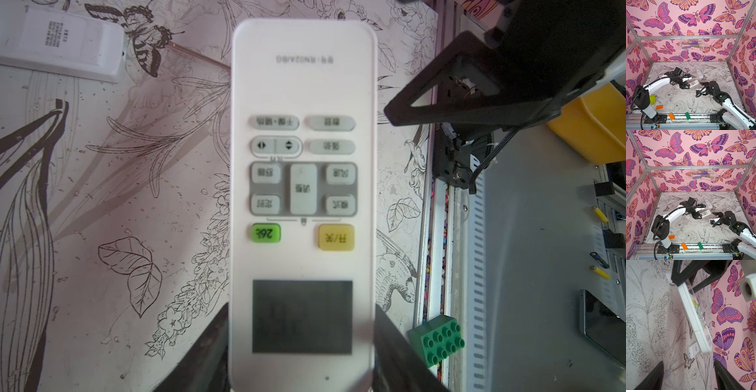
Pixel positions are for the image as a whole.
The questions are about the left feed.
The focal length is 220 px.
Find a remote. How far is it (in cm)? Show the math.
Pixel: (303, 85)
Endpoints: (229, 205), (376, 206)
Size in the image = sqrt((376 - 229)**2 + (206 - 205)**2) = 147 px
True size ~ 5.4 cm
Depth = focal length * true size / size in the image = 220 * 5.4 / 147 = 8.1 cm
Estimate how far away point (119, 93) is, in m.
0.218
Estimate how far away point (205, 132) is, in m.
0.239
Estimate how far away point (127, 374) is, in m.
0.177
